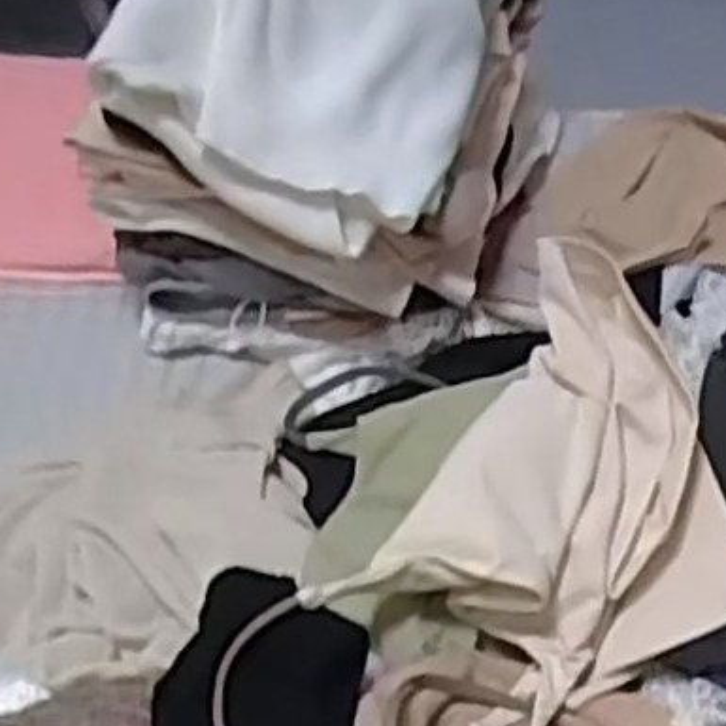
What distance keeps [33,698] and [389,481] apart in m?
0.235

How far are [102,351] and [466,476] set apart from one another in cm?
35.2

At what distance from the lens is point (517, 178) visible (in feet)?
3.453

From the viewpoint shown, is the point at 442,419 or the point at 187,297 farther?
the point at 187,297

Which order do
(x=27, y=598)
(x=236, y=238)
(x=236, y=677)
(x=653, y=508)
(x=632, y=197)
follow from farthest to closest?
(x=632, y=197) → (x=236, y=238) → (x=27, y=598) → (x=653, y=508) → (x=236, y=677)

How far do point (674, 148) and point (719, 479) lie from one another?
0.451 m

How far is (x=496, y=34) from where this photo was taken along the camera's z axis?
3.309 ft

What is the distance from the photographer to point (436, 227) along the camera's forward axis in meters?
0.859

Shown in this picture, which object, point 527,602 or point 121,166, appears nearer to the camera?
point 527,602

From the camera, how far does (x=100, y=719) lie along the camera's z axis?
663 millimetres

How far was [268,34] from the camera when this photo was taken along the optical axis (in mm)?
877

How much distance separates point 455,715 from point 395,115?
40.5 cm

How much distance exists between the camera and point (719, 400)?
29.08 inches

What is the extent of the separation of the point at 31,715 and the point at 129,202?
0.355m

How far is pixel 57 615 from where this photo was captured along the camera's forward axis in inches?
29.87

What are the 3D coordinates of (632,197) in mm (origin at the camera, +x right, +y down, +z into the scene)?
(224, -138, 1041)

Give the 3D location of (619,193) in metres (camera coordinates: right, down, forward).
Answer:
(0.215, -0.142, 1.049)

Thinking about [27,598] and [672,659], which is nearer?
[672,659]

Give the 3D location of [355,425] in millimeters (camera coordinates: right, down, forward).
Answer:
(-4, 40, 811)

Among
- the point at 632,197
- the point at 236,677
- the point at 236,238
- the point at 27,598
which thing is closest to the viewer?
the point at 236,677

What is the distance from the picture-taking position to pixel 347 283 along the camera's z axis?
2.919ft

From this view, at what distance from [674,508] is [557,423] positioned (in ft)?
0.283

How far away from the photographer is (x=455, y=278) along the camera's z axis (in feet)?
2.916
